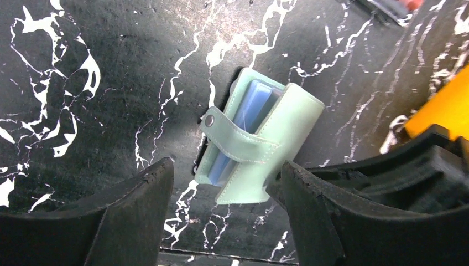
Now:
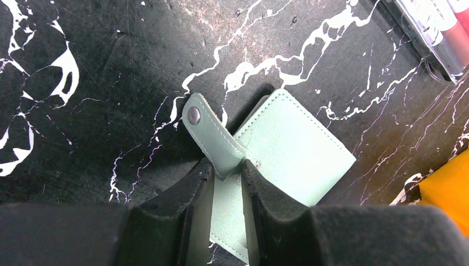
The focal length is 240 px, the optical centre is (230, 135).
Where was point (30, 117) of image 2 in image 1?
[72, 109]
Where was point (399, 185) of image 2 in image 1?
[385, 128]
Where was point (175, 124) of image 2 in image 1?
[175, 99]
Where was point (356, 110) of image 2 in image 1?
[324, 65]
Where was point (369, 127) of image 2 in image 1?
[341, 79]
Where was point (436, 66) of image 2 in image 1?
[387, 16]
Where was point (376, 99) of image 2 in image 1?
[340, 53]
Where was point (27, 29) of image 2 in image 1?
[61, 46]
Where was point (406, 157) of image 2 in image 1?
[385, 101]
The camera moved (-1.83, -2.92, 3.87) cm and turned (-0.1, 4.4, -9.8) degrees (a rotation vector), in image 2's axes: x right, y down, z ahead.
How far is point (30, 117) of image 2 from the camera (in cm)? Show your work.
Same point in image 1: (72, 109)
Lens distortion: small
Without the rotation = (72, 109) rotated by (0.1, -4.4, 9.8) degrees = (51, 78)
Shift in y = 78 - 117 = -39 px
Pixels from centre = 78 - 135 = -57 px
Depth = (focal length * move down - pixels from centre * move ahead) / shift = (240 * (-2.92) - (-57) * 3.87) / (-39) = (-700.8 - (-220.59)) / (-39) = -480.21 / (-39) = 12.3 cm
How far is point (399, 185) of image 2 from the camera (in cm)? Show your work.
Same point in image 1: (385, 128)
Lens distortion: small
Without the rotation = (385, 128) rotated by (0.1, -4.4, 9.8) degrees = (359, 152)
Shift in x = 359 - 399 = -40 px
Pixels from centre = 359 - 230 = 129 px
Depth = (focal length * move right - pixels from centre * move ahead) / shift = (240 * (-1.83) - 129 * 3.87) / (-40) = (-439.2 - 499.23) / (-40) = -938.43 / (-40) = 23.5 cm
